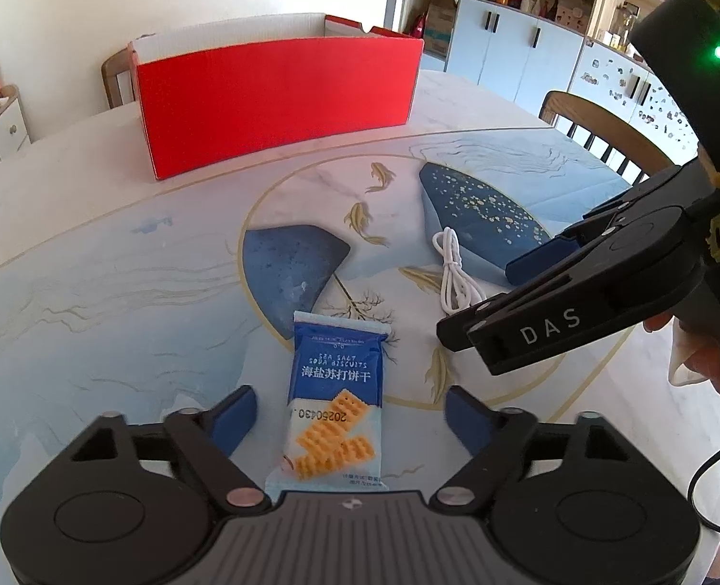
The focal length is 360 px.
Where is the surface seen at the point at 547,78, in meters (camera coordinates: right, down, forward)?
(1.134, -1.295, 1.652)

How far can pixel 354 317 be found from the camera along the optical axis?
7.77 inches

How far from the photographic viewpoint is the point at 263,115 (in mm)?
281

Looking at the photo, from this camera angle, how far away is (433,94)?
19.25 inches

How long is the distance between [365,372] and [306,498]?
101 millimetres

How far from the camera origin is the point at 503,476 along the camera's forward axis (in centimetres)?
6.4

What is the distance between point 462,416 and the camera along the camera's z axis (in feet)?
0.380

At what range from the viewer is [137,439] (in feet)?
0.251

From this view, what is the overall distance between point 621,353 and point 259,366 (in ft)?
0.782

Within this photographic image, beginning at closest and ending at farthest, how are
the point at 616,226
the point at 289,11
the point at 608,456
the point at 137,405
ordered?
the point at 608,456
the point at 616,226
the point at 137,405
the point at 289,11

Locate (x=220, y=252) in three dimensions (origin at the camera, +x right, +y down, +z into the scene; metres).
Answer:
(-0.090, -0.027, 0.219)

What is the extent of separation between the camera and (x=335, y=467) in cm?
12.9

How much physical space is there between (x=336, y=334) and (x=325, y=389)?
3.1cm

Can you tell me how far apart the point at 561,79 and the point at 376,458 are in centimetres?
228.8

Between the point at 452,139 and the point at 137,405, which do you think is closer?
the point at 137,405

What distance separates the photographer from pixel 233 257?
0.712 ft

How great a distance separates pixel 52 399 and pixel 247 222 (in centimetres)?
17.5

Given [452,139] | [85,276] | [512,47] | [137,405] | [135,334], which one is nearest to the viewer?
[137,405]

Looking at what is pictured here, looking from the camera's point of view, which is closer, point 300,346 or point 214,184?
point 300,346

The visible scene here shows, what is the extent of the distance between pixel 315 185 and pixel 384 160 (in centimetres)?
8.0

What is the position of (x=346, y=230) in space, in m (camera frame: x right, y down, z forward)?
(-0.009, -0.043, 0.245)

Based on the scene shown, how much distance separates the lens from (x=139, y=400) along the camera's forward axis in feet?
0.485

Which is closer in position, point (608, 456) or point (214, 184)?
point (608, 456)
